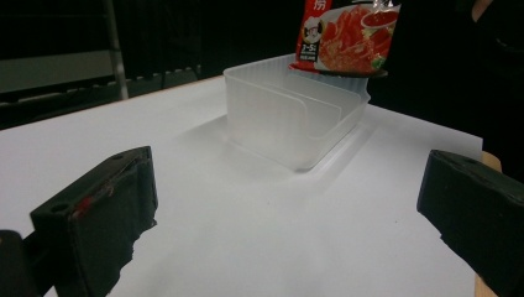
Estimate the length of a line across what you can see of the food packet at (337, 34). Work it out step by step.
Actual size: about 14.2 cm
Edge pixels: (300, 31), (391, 40)
Size in pixels = sqrt((391 - 300)^2 + (40 - 31)^2) = 91 px
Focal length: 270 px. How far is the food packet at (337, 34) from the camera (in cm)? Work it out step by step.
Depth = focal length * actual size / size in pixels = 270 * 14.2 / 91 = 42.1 cm
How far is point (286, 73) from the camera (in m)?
0.47
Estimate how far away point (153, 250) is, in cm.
21.4
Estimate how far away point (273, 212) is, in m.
0.26
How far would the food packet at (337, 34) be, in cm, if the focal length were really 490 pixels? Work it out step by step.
Depth = focal length * actual size / size in pixels = 490 * 14.2 / 91 = 76.5 cm
